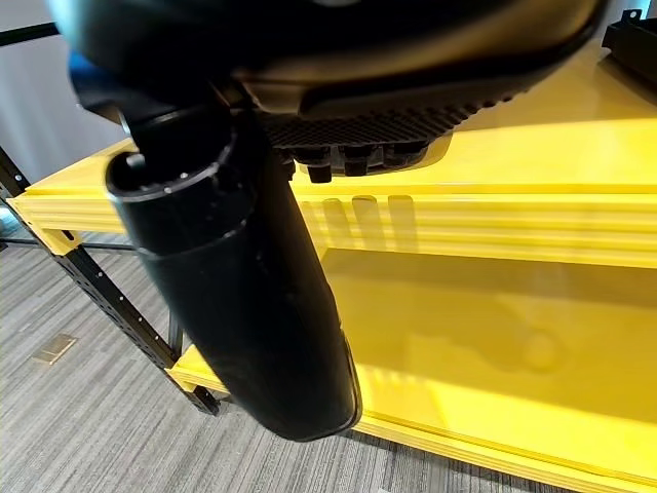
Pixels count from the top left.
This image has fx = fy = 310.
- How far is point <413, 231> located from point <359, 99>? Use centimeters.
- Approx. 13.5 cm
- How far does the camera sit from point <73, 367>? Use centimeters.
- Approx. 108.7 cm
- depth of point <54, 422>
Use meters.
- Approx. 0.891 m
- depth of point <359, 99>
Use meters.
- Approx. 0.056 m
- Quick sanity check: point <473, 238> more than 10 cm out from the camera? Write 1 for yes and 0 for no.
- 1
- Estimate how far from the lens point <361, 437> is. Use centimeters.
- Approx. 65.0 cm
